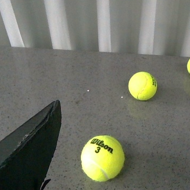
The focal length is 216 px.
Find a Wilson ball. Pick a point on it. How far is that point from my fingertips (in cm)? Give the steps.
Where the fingertips would meet: at (146, 110), depth ≈ 10.2 cm
Wilson ball: at (102, 157), depth ≈ 31.7 cm
Ahead = object depth - fingertip depth = 31.7 - 10.2 = 21.5 cm
Right of the fingertips ≈ -4.6 cm
Down from the fingertips ≈ 11.6 cm
Total distance = √(ahead² + right² + down²) = √(21.5² + (-4.6)² + 11.6²) = 24.9 cm
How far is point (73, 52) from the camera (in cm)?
71.1
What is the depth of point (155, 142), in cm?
41.4
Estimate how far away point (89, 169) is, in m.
0.317
